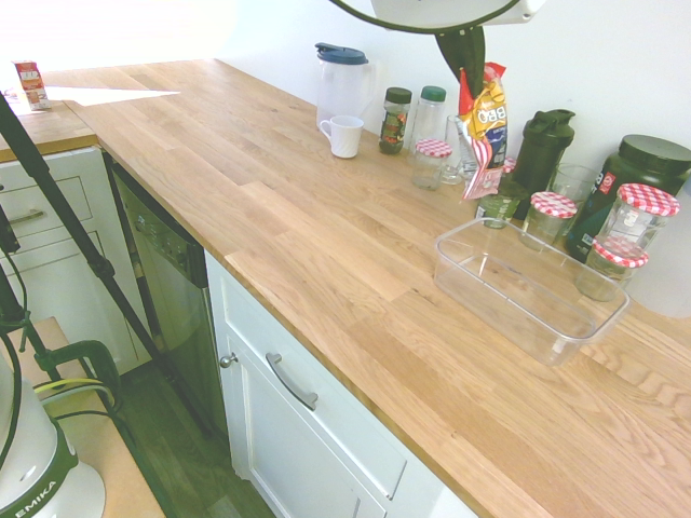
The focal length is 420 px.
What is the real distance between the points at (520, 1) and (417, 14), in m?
0.13
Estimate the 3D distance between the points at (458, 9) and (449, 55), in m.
0.07
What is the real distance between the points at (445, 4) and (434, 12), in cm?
1.8
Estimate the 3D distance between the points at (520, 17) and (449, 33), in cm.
9.5
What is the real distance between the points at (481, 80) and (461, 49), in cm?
5.0
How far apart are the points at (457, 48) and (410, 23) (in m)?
0.06
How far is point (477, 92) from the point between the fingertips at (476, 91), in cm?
1.5
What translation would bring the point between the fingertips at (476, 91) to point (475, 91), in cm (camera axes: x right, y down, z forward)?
-0.6, 0.6, -1.4
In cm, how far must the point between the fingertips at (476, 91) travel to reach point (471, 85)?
2.0
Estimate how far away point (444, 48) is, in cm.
49.0
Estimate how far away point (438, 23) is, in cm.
45.7
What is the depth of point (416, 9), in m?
0.46
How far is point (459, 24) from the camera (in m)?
0.44
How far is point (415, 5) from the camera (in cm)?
46.0
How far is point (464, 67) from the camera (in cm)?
49.3
